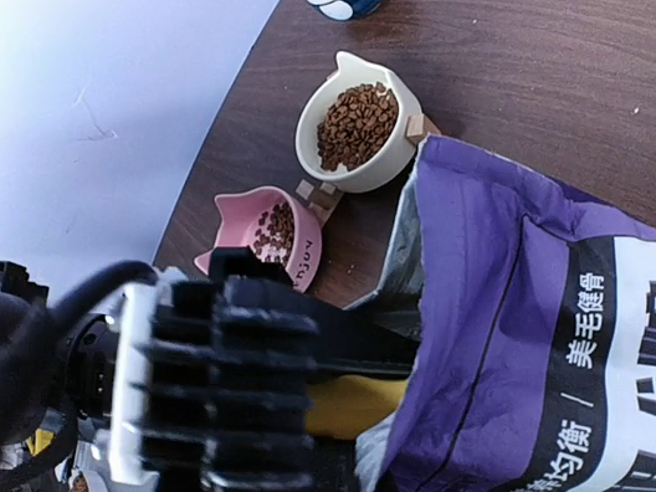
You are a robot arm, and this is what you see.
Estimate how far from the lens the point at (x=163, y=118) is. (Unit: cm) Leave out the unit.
65.1
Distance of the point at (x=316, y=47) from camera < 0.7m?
Yes.
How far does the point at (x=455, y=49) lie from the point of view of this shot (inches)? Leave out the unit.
15.5
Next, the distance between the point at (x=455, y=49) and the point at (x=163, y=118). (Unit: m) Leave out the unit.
0.483
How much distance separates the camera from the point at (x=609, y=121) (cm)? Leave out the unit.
28.0
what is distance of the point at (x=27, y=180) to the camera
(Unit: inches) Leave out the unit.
21.0
